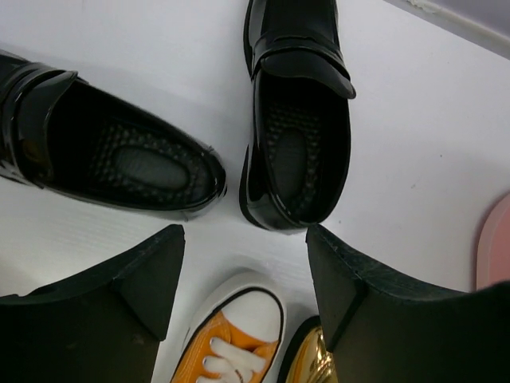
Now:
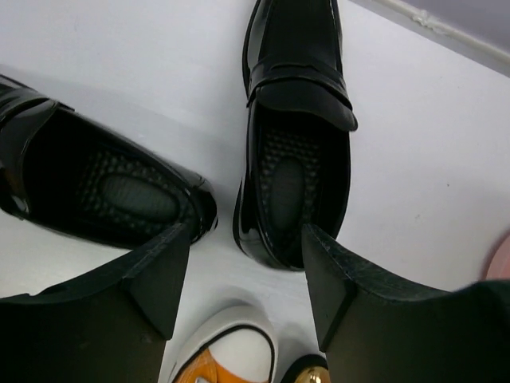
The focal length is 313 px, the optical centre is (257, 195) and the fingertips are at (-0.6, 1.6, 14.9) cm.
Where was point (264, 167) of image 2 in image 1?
[268, 139]
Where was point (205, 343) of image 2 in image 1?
[217, 306]
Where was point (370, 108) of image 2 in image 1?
[366, 85]
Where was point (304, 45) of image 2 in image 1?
[303, 18]
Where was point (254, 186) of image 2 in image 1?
[263, 154]
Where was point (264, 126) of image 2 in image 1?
[267, 100]
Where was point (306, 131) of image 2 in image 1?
[306, 104]
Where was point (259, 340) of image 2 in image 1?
[269, 301]
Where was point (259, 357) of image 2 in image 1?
[269, 317]
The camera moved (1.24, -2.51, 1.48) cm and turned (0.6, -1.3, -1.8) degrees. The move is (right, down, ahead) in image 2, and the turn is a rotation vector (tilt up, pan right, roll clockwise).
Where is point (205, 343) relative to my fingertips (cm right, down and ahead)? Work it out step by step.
Same point in image 1: (217, 306)
Lens distortion: small
With the camera's turn undone = (217, 306) rotated by (-0.6, 1.3, 1.8) degrees = (221, 308)
Shift in y = 308 - 343 = -35 px
Pixels from centre = 308 - 195 = 113 px
Depth = (focal length * move down - pixels from centre * move ahead) / shift = (313 * (-2.51) - 113 * 1.48) / (-35) = (-785.63 - 167.24) / (-35) = -952.87 / (-35) = 27.2 cm
Right of the camera = (x - centre x) * depth / focal length = (205 - 257) * 27.2 / 313 = -4.5 cm
Down from the camera = (y - centre y) * depth / focal length = (343 - 195) * 27.2 / 313 = 12.9 cm
From the fingertips = (right, down, depth) - fingertips = (-4.5, 12.9, 27.2) - (-0.6, 1.6, 14.9) = (-3.9, 11.3, 12.3) cm
Between the fingers? no
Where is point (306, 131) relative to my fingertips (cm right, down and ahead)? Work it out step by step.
Same point in image 1: (306, 104)
Lens distortion: small
With the camera's turn undone = (306, 104) rotated by (-0.6, 1.3, 1.8) degrees = (316, 109)
Shift in y = 109 - 131 = -22 px
Pixels from centre = 109 - 195 = -86 px
Depth = (focal length * move down - pixels from centre * move ahead) / shift = (313 * (-2.51) - (-86) * 1.48) / (-22) = (-785.63 - (-127.28)) / (-22) = -658.35 / (-22) = 29.9 cm
Right of the camera = (x - centre x) * depth / focal length = (306 - 257) * 29.9 / 313 = 4.7 cm
Down from the camera = (y - centre y) * depth / focal length = (131 - 195) * 29.9 / 313 = -6.1 cm
From the fingertips = (right, down, depth) - fingertips = (4.7, -6.1, 29.9) - (-0.6, 1.6, 14.9) = (5.3, -7.7, 15.0) cm
Between the fingers? no
